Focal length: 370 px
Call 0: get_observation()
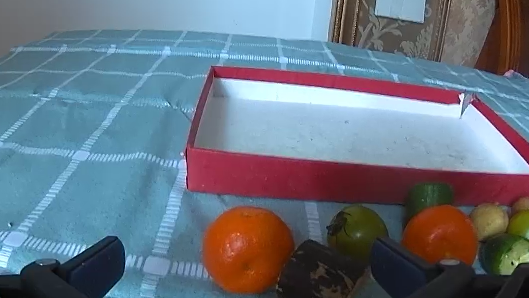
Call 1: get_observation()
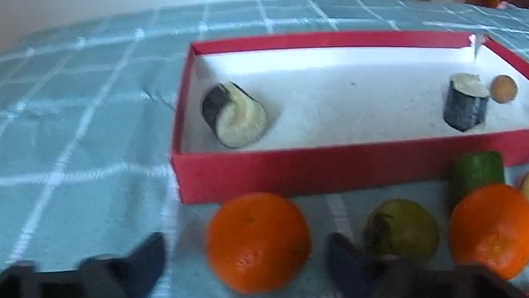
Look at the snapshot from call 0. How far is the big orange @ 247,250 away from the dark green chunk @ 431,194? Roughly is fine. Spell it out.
One hundred twenty-two millimetres
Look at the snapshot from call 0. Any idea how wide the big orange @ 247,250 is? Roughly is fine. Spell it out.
Thirty-nine millimetres
